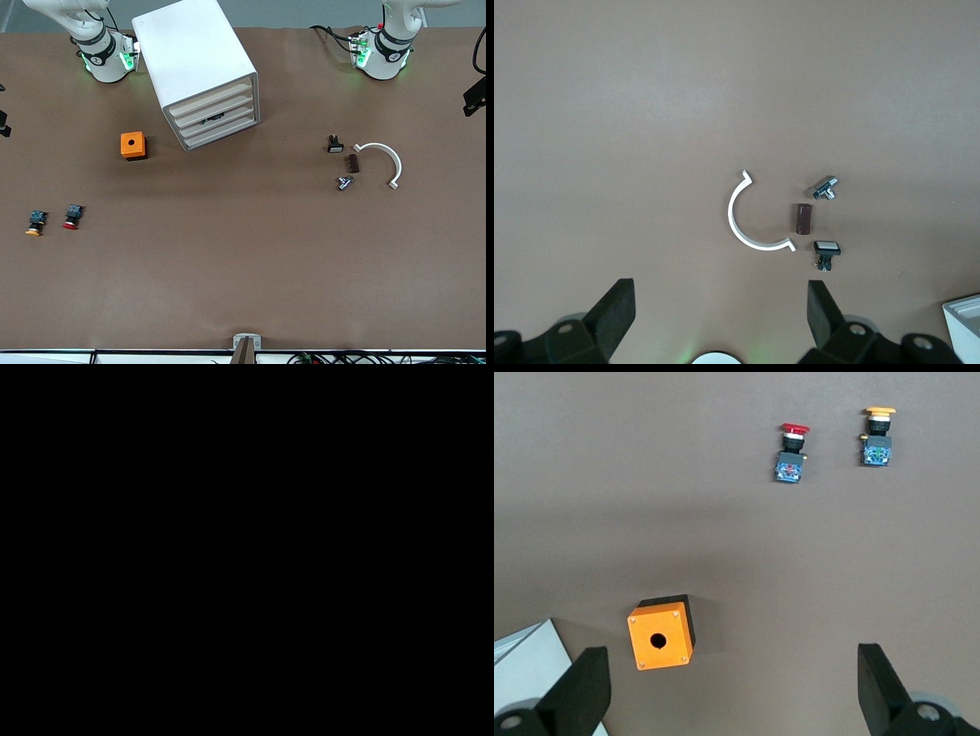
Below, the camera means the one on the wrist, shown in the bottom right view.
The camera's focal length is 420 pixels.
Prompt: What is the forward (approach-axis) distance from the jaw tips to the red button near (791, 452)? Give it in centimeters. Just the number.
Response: 41.7

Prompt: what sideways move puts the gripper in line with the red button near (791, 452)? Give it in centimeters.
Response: right: 5.6

